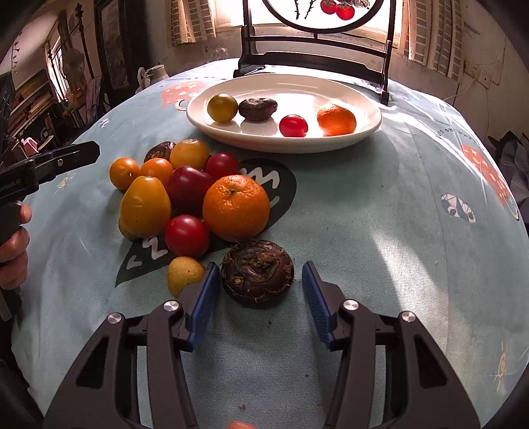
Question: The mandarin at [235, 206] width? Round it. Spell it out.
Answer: four centimetres

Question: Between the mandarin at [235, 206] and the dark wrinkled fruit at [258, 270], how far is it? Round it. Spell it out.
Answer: four centimetres

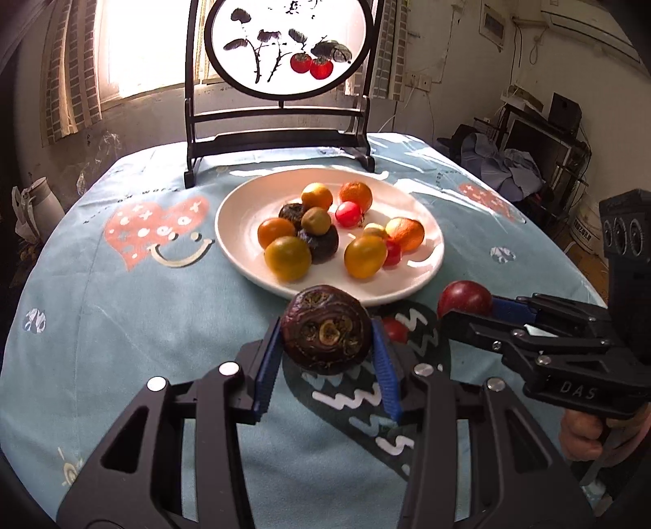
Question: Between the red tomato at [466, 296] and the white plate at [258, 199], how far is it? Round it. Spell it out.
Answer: twenty-seven centimetres

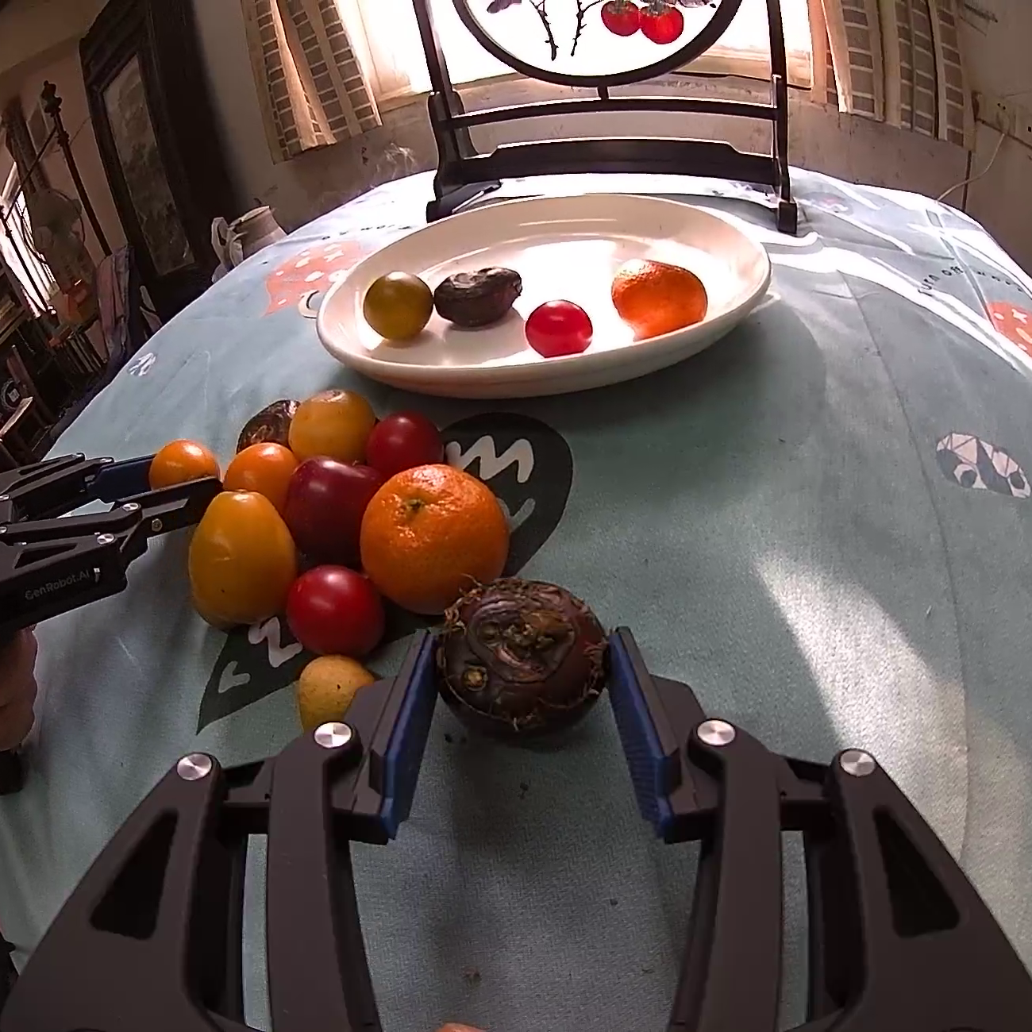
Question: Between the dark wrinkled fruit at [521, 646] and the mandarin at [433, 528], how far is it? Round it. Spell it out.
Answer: four centimetres

